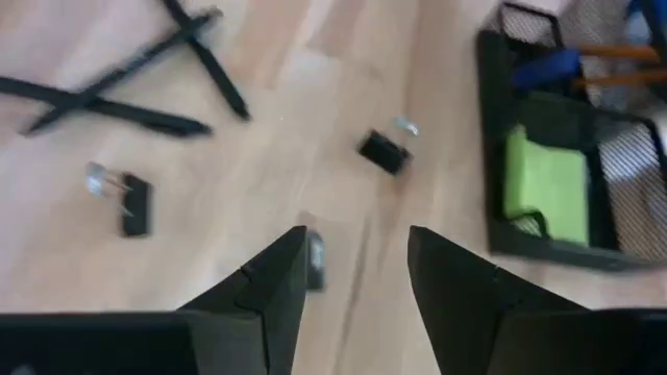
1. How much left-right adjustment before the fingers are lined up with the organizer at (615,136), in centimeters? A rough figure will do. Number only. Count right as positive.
+20
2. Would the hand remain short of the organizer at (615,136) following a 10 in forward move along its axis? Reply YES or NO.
NO
